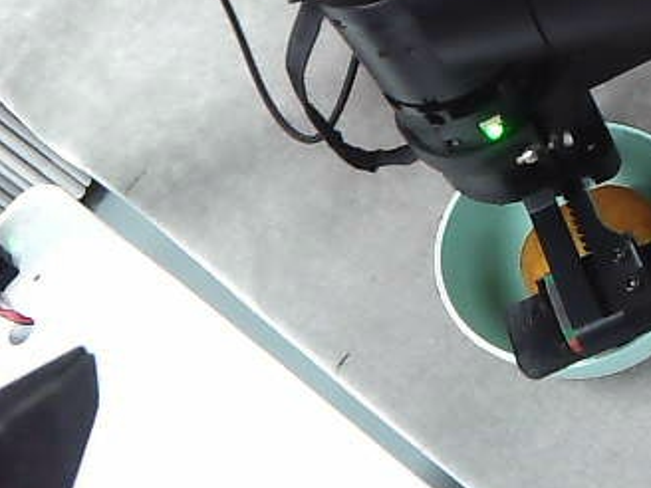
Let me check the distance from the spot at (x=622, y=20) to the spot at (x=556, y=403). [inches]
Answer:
approx 9.1 in
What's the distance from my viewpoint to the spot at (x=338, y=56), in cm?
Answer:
It's about 58.1 cm away.
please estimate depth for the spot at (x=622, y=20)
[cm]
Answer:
The spot at (x=622, y=20) sits about 21.2 cm away.
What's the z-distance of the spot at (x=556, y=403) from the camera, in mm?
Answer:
I'd say 403 mm.
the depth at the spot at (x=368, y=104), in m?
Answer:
I'd estimate 0.547 m.
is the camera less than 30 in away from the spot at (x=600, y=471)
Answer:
yes
